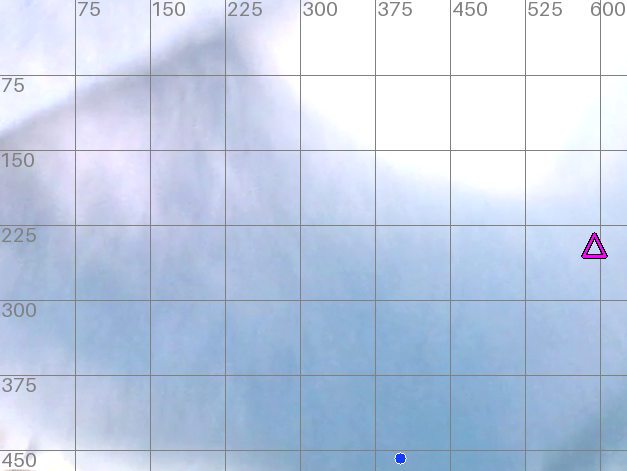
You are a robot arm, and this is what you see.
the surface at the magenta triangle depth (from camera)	0.089 meters
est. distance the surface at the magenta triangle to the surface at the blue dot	0.036 meters
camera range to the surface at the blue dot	0.087 meters
